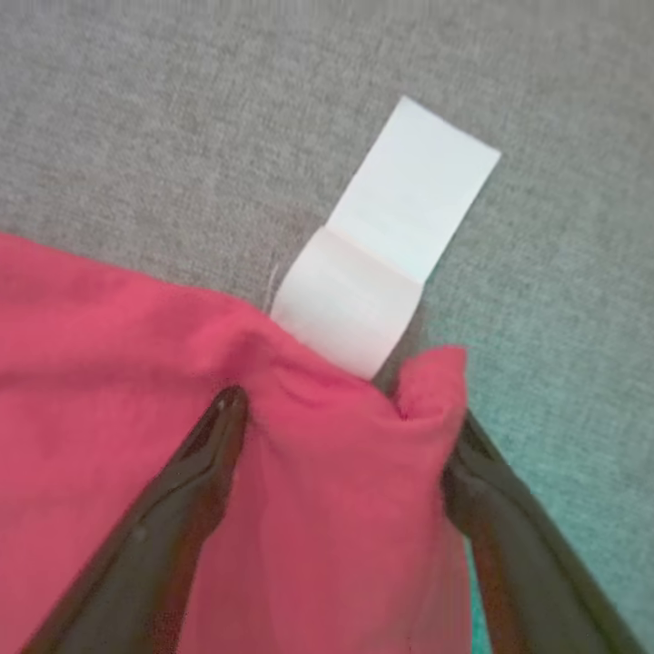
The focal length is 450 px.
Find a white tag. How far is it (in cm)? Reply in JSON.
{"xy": [352, 282], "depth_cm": 9.7}
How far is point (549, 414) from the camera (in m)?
0.102
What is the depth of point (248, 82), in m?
0.099
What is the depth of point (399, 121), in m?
0.100
